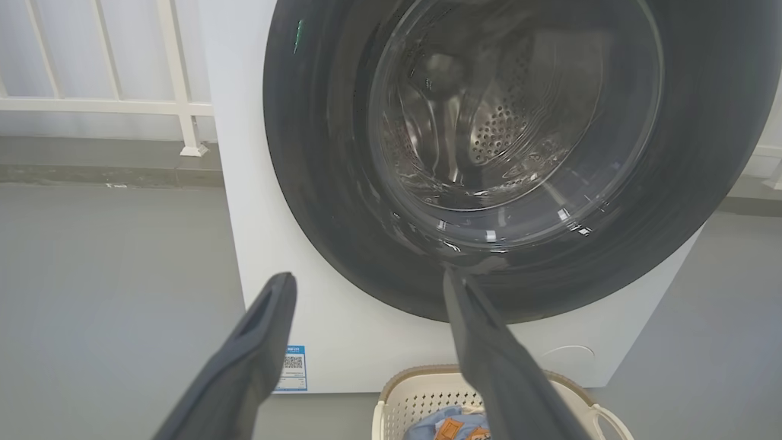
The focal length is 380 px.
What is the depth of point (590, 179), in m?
0.435
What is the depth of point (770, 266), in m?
1.025
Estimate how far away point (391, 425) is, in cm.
48.9
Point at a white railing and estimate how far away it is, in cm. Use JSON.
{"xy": [46, 103], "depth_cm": 98.8}
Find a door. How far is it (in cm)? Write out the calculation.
Position in the image: (321, 199)
Endpoints: (266, 135), (760, 135)
Apparent span = 760 − 266 = 494 px
Physical span ≈ 46.6 cm
Distance = focal length × physical span / apparent span = 380 × 46.6 / 494 = 35.8 cm
